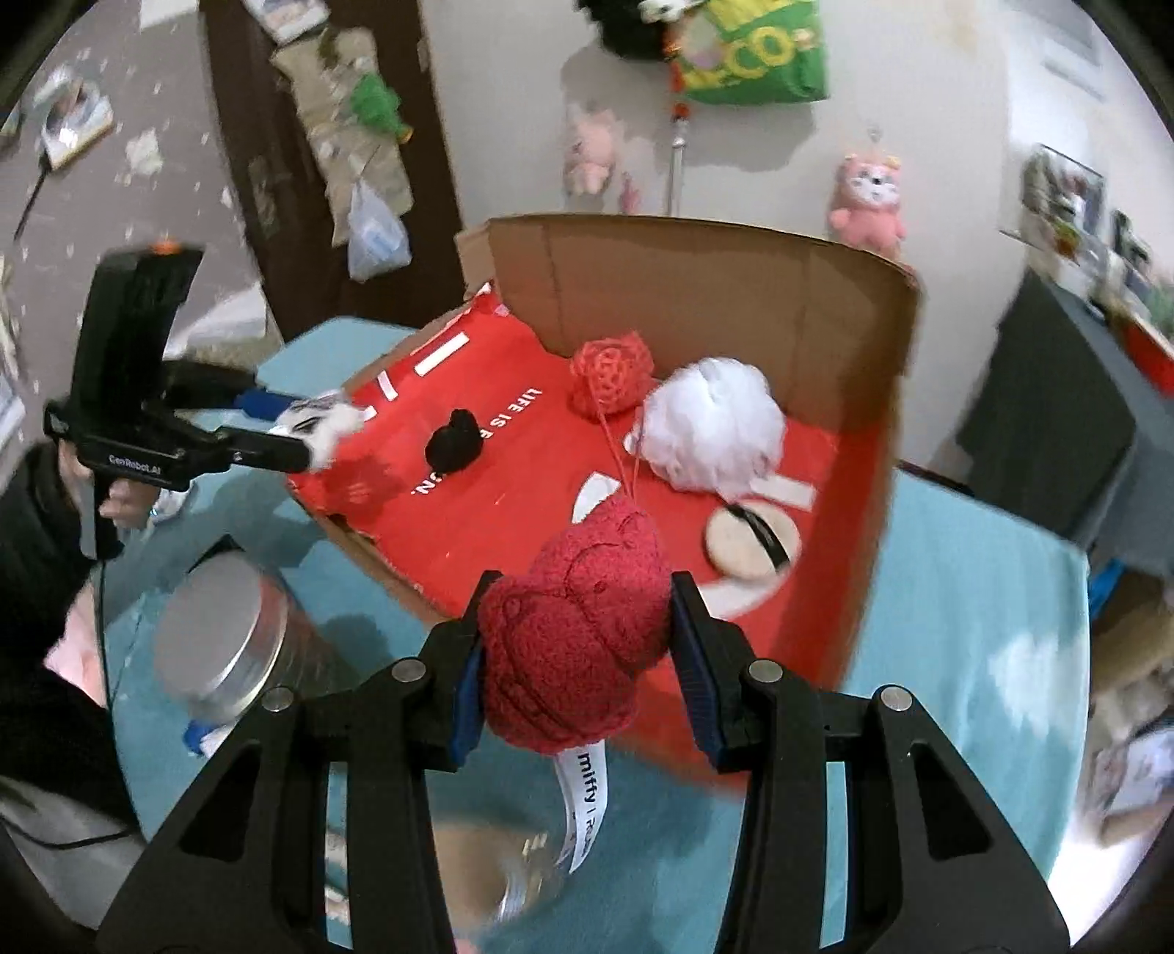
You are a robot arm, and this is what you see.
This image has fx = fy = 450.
Stretching a string straight from the camera to each, which of the white bath pouf or the red knitted plush needs less string?
[a] the white bath pouf
[b] the red knitted plush
[b]
If the black pompom had been mistakenly moved to exactly where the round puff is, which way would it need to go back in the image, right or left?
[a] right
[b] left
[b]
Which side of the round puff, left or right from the camera's view, is farther from the black pompom for a hand to reach in?
[a] right
[b] left
[a]
Should the photographer's focus distance for the red knitted plush be set nearer or farther compared with that for the round puff?
[a] nearer
[b] farther
[a]
